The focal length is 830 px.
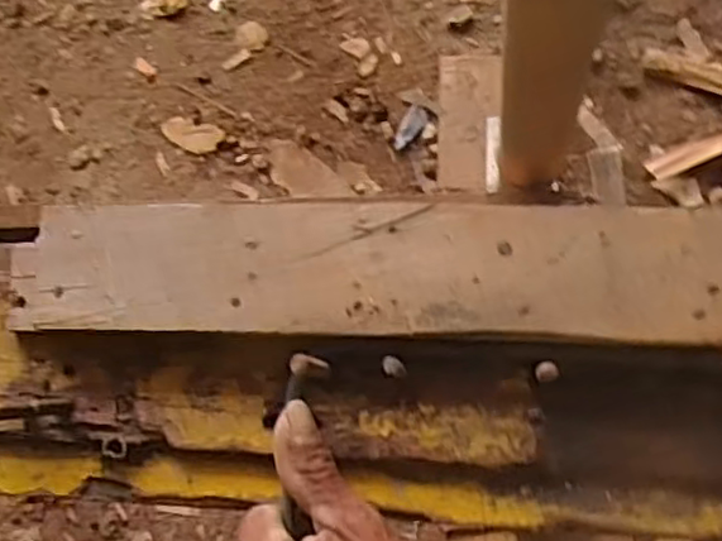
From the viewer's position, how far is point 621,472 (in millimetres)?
362

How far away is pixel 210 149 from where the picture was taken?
4.202ft

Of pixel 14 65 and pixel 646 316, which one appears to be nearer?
pixel 646 316

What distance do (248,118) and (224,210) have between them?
92.9cm

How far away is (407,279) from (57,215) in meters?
0.17

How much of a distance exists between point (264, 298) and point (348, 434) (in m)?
0.07

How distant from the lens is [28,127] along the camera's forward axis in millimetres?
1322

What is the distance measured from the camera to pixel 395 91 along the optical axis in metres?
1.25

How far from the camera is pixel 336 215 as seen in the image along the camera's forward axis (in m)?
0.38

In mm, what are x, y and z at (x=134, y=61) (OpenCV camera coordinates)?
(-357, -330, 1328)

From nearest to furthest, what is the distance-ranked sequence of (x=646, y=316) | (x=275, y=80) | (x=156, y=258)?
(x=646, y=316) < (x=156, y=258) < (x=275, y=80)

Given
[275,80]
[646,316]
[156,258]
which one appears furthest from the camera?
[275,80]

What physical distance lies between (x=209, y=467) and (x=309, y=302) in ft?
0.31

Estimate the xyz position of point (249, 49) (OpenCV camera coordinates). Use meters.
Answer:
(-0.174, -0.345, 1.309)

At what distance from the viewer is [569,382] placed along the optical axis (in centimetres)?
36.1

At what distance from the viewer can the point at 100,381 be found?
16.00 inches

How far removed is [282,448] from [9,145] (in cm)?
111.6

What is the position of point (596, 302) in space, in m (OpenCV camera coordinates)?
(0.101, 0.014, 0.355)

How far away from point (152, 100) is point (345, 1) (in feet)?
1.11

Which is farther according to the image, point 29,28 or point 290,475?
point 29,28

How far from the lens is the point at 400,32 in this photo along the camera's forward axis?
1268 millimetres

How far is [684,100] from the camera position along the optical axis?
1.17 metres

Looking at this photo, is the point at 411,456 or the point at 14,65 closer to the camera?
the point at 411,456
